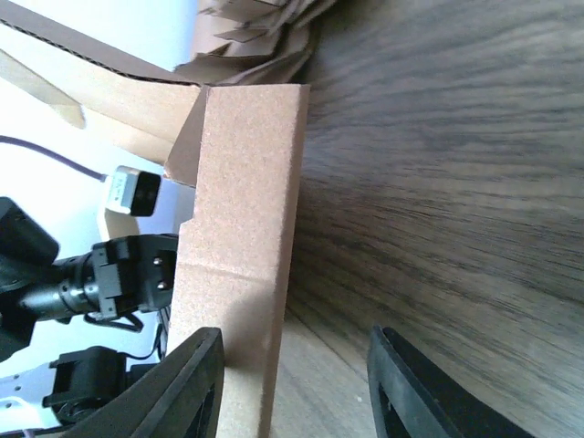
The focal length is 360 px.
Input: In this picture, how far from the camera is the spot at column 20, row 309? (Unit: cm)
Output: 33.0
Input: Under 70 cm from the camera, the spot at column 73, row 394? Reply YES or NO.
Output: YES
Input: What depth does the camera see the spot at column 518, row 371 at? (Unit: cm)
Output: 11.0
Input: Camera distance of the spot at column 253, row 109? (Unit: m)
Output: 0.101
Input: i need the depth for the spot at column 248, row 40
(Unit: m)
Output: 0.310
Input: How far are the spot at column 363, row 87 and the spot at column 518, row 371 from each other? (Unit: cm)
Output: 15.4
